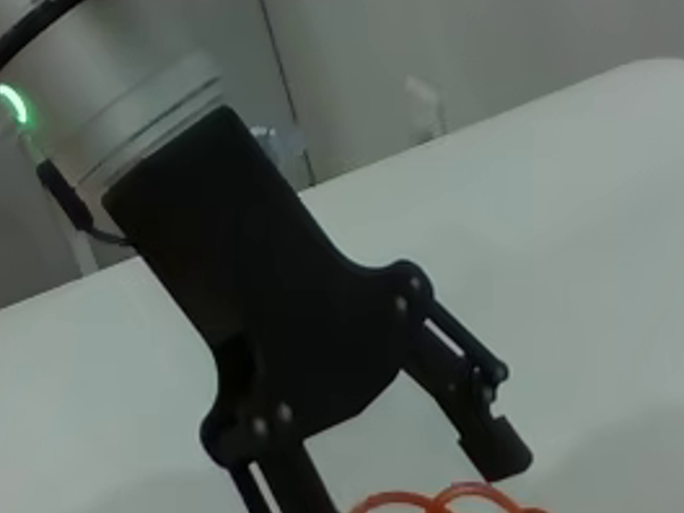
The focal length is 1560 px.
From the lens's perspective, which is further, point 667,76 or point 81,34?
point 667,76

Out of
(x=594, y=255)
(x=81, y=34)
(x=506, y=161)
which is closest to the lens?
(x=81, y=34)

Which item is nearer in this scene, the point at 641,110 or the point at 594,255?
the point at 594,255

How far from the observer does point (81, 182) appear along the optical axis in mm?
424

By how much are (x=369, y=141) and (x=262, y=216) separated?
157.6 cm

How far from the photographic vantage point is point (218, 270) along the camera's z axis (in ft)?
1.40

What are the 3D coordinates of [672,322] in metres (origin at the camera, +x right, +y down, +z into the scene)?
(0.138, 0.028, 0.662)

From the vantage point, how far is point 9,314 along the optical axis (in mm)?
800

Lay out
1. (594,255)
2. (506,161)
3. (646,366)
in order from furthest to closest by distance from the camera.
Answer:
(506,161) > (594,255) > (646,366)

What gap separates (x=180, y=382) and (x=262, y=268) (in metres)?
0.28

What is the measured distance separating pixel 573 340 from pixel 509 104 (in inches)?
36.10

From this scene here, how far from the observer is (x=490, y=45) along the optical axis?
1546 millimetres

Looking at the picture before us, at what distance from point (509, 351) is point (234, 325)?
26.0cm

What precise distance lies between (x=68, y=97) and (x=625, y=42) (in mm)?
951

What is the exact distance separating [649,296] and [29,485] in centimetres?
27.7

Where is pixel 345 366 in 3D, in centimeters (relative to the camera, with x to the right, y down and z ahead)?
(0.1, 3.1, 43.9)

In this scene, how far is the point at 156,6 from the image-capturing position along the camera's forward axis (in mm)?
424

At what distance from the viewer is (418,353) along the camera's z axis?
0.46m

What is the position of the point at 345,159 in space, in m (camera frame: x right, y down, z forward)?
(0.005, -0.131, 2.120)

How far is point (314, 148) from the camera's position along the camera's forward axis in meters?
2.23

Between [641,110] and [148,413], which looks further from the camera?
[641,110]

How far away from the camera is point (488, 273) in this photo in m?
0.73

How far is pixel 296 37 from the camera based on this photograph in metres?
2.10
